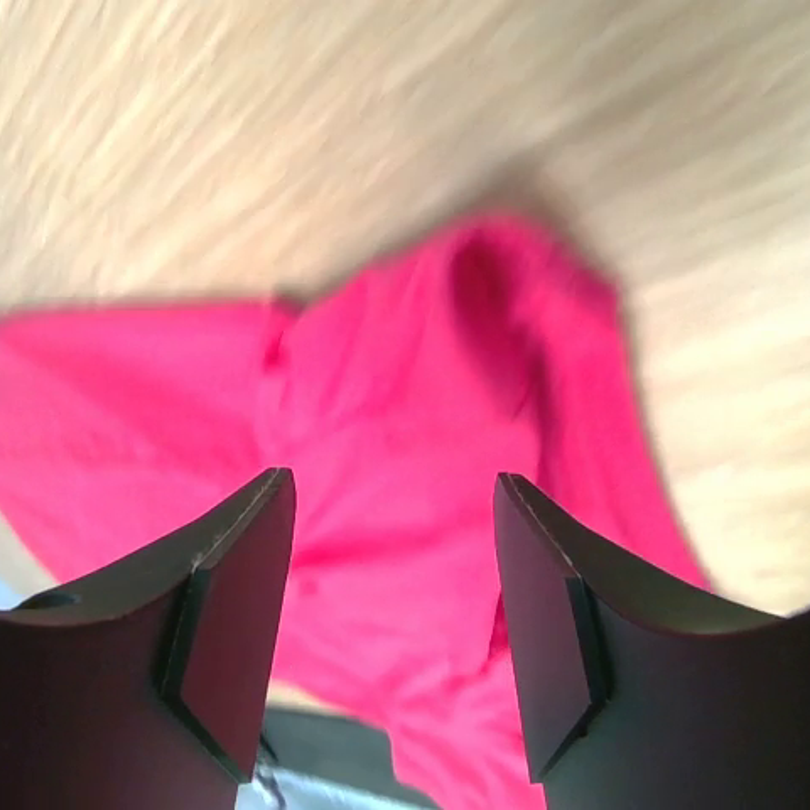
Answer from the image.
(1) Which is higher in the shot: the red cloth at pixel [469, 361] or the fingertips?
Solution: The red cloth at pixel [469, 361].
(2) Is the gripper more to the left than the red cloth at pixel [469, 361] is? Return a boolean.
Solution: True
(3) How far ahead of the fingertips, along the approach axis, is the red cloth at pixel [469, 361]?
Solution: 0.072 m.
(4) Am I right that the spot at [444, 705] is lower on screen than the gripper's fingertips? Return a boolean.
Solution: True.
